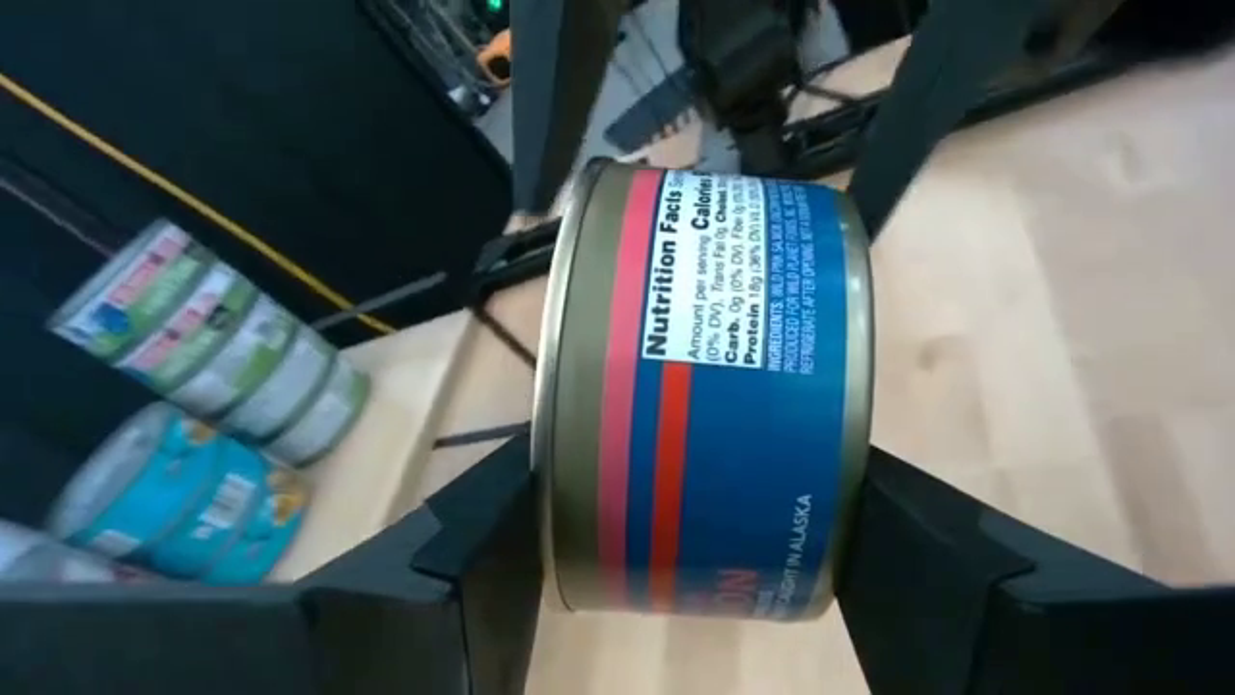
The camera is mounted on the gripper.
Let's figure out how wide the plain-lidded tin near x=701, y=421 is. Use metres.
0.043 metres
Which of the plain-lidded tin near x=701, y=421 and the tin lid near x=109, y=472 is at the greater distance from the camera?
The tin lid
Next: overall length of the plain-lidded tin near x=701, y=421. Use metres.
0.067 metres
